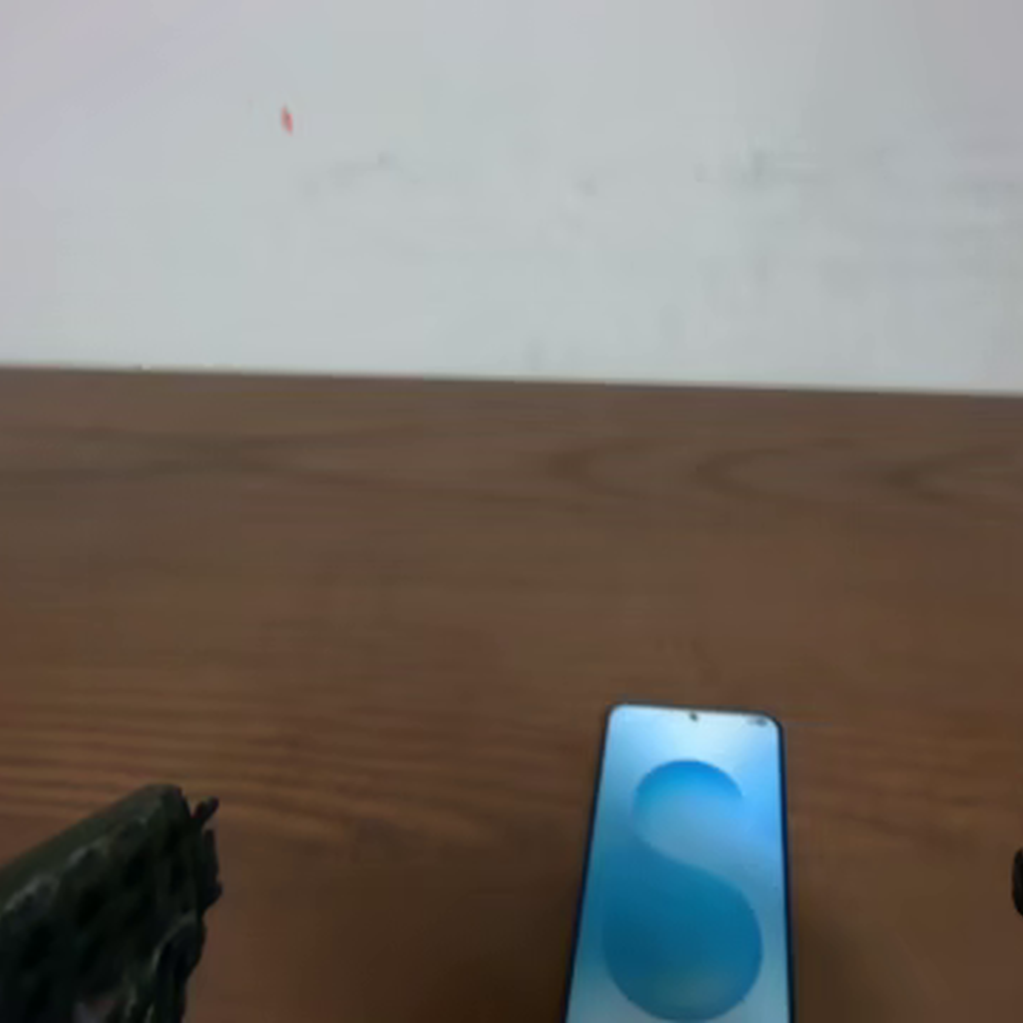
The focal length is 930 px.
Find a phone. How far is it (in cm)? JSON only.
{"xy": [683, 956], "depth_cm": 30.9}
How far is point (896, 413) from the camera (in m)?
0.607
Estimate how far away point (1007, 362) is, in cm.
61.8
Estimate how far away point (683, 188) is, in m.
0.550
